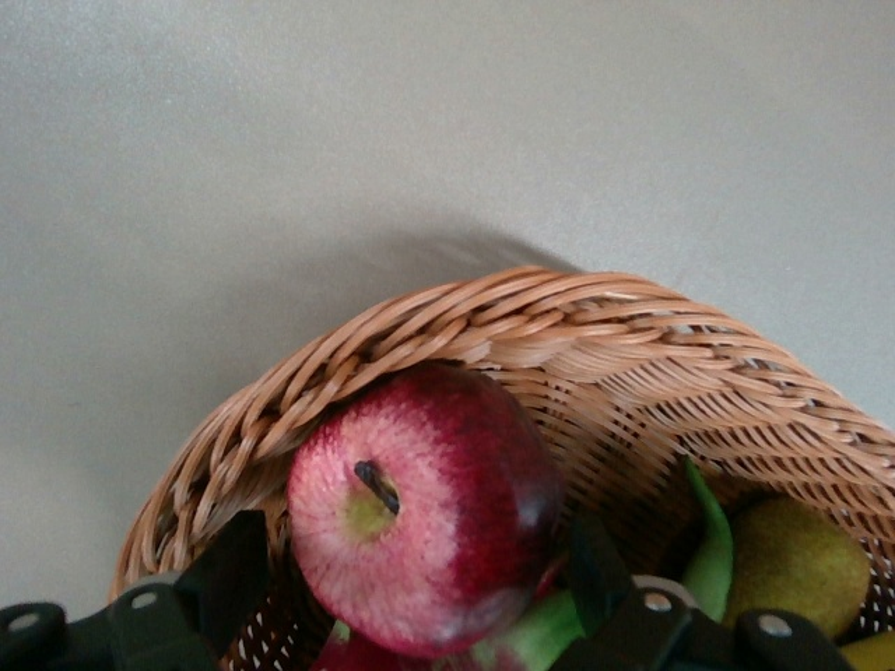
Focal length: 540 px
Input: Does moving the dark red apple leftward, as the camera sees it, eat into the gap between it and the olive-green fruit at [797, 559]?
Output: no
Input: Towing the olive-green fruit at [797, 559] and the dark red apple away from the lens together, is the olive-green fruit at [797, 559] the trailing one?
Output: no
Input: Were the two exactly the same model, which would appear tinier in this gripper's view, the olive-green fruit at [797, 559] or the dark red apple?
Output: the olive-green fruit
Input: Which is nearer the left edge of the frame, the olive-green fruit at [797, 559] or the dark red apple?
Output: the dark red apple
